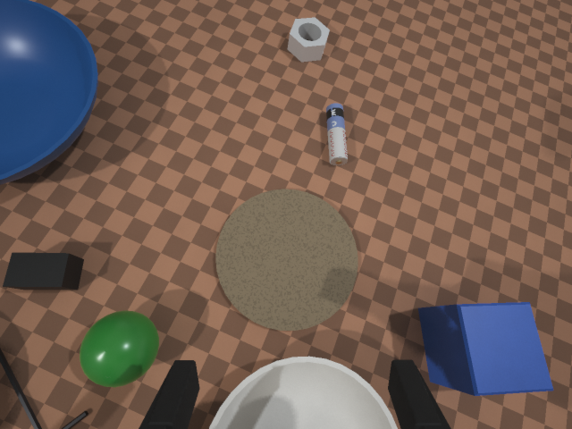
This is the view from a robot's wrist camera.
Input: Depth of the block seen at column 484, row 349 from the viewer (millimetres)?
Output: 176 millimetres.
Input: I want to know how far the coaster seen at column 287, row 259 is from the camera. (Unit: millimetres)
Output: 223 millimetres.
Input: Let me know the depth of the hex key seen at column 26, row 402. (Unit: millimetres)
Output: 181 millimetres.
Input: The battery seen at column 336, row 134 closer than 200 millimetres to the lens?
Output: Nope.
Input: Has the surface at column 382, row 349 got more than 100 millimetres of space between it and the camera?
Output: Yep.
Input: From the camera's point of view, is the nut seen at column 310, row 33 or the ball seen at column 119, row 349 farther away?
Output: The nut.
